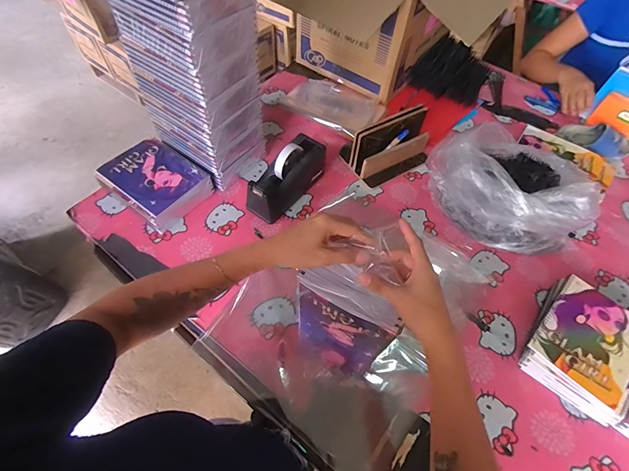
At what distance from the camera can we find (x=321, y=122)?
3.120ft

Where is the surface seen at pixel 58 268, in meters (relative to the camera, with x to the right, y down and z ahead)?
(-1.296, 0.169, 1.713)

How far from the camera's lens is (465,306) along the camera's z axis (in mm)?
683

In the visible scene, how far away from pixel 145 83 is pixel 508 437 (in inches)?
36.45

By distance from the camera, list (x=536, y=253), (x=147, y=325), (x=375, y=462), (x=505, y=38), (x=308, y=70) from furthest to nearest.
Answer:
1. (x=505, y=38)
2. (x=308, y=70)
3. (x=536, y=253)
4. (x=375, y=462)
5. (x=147, y=325)

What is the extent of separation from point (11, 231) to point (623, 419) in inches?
99.10

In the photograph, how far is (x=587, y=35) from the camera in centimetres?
111.0

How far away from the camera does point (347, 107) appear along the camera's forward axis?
3.503 ft

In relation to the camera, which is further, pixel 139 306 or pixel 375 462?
pixel 375 462

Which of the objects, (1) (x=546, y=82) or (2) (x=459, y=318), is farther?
(1) (x=546, y=82)

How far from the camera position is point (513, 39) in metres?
2.10

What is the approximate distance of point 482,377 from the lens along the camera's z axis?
61.1 centimetres

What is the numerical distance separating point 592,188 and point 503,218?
155mm

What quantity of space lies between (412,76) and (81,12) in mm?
2096

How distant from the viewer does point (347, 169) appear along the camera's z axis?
0.86m

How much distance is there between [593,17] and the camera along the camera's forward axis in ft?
3.53

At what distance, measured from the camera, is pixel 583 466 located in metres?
0.54

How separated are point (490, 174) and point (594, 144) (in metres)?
0.53

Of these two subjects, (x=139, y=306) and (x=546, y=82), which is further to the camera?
(x=546, y=82)

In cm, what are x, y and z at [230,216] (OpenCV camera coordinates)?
(-19.1, -4.3, 77.1)

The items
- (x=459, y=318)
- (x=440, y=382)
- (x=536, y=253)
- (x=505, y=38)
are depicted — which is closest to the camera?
(x=440, y=382)

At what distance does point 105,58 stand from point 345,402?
268.6 centimetres

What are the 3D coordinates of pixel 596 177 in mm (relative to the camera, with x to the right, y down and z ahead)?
(712, -146, 868)
